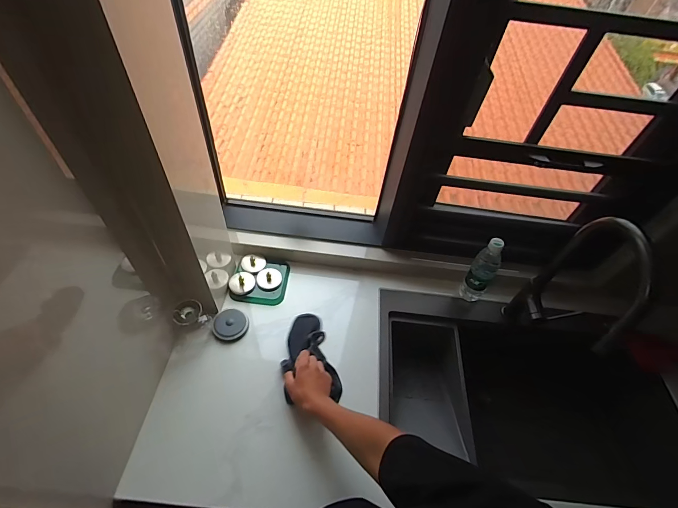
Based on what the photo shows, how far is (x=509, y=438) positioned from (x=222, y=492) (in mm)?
817

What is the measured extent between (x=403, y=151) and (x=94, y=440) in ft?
2.870

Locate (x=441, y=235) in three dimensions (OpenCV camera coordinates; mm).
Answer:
(308, -55, 1039)

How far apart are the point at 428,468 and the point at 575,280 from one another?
0.854 metres

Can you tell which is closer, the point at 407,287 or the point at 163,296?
the point at 163,296

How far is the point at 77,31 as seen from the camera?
15.16 inches

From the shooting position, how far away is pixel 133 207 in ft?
1.974

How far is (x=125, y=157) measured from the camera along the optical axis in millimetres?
519

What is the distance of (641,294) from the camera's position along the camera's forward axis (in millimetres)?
574

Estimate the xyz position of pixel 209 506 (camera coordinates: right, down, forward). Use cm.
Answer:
(-24.3, 47.5, 65.3)

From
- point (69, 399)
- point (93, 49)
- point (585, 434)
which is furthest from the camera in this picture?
point (585, 434)

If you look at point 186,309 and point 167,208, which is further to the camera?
point 186,309

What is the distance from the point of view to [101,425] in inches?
27.80

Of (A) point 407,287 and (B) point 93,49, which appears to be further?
(A) point 407,287

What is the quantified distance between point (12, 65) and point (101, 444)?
0.672 m

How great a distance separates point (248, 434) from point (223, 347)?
209 mm

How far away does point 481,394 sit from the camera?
1081mm

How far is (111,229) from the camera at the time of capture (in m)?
0.639

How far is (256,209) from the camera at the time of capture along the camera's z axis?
105.0 centimetres

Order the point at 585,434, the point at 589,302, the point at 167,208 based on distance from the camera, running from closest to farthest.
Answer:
the point at 167,208 → the point at 585,434 → the point at 589,302

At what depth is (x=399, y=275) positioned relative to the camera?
1012 millimetres

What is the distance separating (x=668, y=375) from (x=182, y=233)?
1.178 metres

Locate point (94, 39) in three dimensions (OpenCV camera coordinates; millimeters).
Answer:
(-278, -243, 394)
